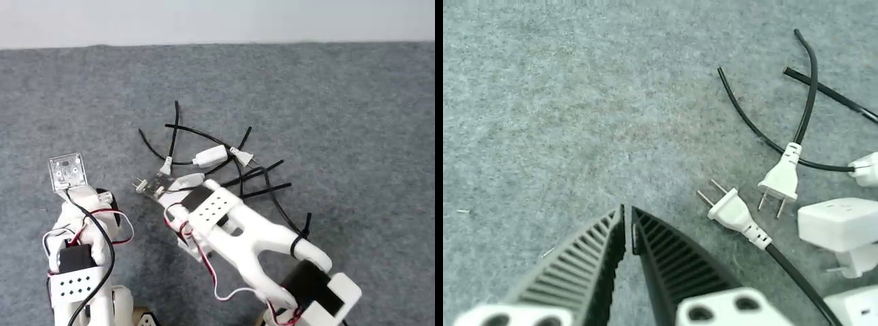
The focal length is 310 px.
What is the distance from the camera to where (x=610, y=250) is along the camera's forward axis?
0.098 meters

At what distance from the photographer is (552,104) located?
0.174m

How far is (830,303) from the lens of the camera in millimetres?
144

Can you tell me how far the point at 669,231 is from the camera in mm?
107

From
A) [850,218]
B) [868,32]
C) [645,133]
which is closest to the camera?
[850,218]

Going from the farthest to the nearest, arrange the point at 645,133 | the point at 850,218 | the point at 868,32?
the point at 868,32, the point at 645,133, the point at 850,218

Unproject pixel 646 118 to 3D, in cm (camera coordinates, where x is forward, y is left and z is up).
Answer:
(17.8, 0.4, 2.4)

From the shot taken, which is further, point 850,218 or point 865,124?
point 865,124

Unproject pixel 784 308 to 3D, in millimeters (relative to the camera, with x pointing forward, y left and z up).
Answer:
(155, -65, -74)

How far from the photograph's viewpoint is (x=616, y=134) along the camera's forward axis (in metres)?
0.173

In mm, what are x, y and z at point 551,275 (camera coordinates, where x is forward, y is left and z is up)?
(85, 28, -32)

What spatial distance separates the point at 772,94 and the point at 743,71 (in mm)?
23

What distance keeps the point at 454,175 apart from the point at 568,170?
5.5 cm

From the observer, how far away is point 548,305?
0.075 meters

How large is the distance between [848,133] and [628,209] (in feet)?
0.455

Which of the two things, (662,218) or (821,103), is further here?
(821,103)

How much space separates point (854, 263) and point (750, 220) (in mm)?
48

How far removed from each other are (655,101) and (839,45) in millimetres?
129

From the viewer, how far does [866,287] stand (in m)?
0.148

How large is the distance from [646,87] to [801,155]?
0.099 m

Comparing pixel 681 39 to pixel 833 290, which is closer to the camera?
pixel 833 290

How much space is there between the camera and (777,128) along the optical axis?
18.4cm

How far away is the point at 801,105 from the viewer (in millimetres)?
190
